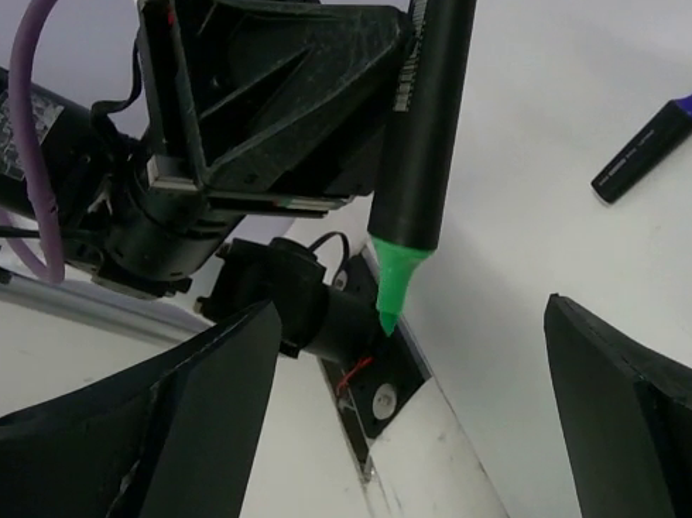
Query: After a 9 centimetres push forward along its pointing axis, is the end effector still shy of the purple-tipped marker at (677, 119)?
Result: Yep.
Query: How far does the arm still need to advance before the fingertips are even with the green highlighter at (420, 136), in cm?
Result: About 3.0 centimetres.
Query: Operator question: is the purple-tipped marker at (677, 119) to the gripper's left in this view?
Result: Nope.
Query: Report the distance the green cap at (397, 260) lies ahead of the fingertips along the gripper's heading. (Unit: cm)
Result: About 1.0 centimetres.
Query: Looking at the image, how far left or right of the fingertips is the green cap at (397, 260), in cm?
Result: Left 0.4 centimetres.
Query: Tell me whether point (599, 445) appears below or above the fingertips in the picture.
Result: Below.
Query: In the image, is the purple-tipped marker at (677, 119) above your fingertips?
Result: Yep.
